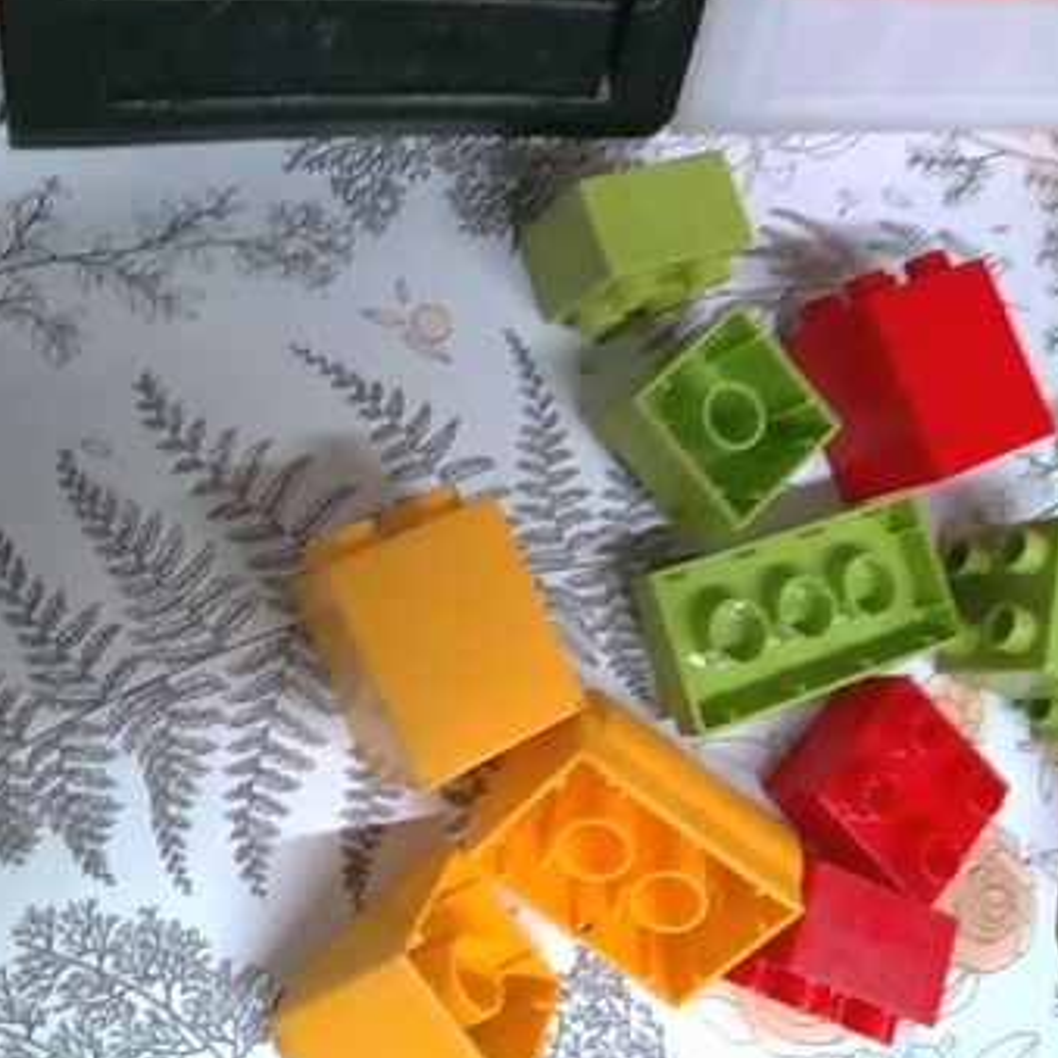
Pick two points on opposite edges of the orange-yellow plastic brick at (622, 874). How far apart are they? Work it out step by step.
Actual size ≈ 3.6 cm
Edges: (577, 939), (699, 769)
Apparent size = √((699 − 577)² + (939 − 769)²) = 209 px
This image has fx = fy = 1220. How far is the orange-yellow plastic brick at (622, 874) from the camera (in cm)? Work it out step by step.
Distance from the camera = focal length × actual size ÷ apparent size = 1220 × 3.6 ÷ 209 = 21.0 cm
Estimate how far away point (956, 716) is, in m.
0.256
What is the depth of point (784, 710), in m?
0.244
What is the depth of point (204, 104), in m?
0.201
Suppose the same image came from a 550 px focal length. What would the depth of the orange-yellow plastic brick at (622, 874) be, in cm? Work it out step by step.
Distance from the camera = focal length × actual size ÷ apparent size = 550 × 3.6 ÷ 209 = 9.5 cm
